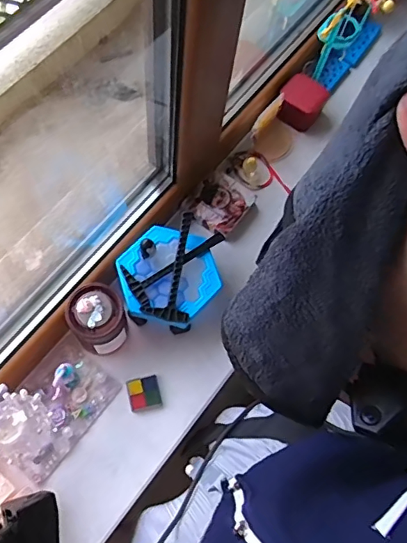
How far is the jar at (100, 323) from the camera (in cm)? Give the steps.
Edges: (97, 282), (97, 355)
Physical span ≈ 8.8 cm
Apparent span = 355 - 282 = 73 px
Focal length ≈ 490 px
Depth = focal length · physical span / apparent span = 490 · 8.8 / 73 = 59.1 cm
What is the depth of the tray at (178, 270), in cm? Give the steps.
Edges: (184, 213), (184, 331)
Physical span ≈ 15.3 cm
Apparent span = 331 - 213 = 118 px
Depth = focal length · physical span / apparent span = 490 · 15.3 / 118 = 63.5 cm
